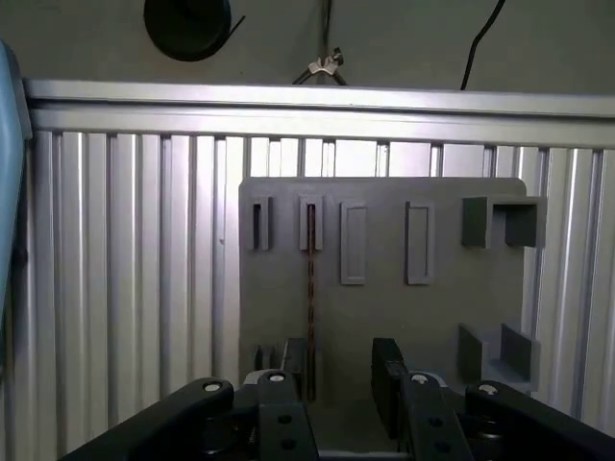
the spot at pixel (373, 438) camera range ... 28.5 cm.
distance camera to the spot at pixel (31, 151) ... 27.3 cm.
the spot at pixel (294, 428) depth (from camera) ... 8.5 cm.
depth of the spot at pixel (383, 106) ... 27.3 cm.
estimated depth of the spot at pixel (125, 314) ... 28.3 cm.
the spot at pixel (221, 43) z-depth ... 104.0 cm.
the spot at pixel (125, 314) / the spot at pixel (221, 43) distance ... 96.2 cm.
